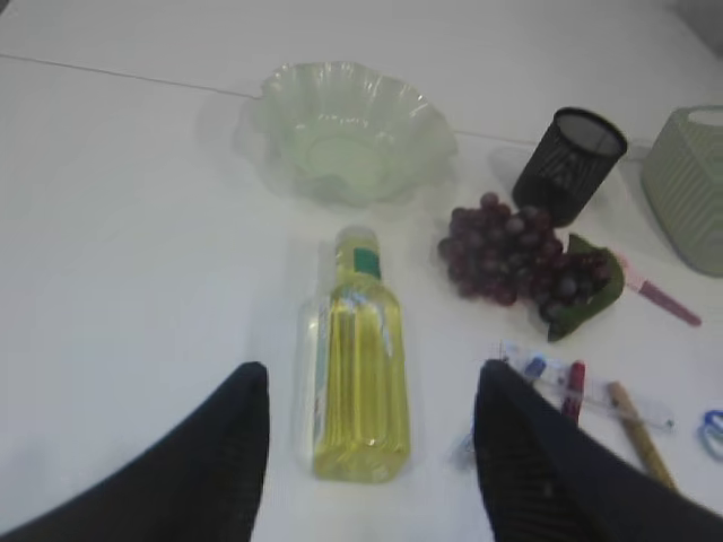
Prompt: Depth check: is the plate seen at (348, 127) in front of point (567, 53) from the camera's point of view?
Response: yep

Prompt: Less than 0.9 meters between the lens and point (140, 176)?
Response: yep

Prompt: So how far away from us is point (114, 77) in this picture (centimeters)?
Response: 61.0 centimeters

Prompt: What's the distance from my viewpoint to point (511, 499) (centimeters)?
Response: 9.6 centimeters

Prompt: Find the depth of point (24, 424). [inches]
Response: 14.1 inches

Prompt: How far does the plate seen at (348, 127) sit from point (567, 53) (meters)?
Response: 0.523 meters

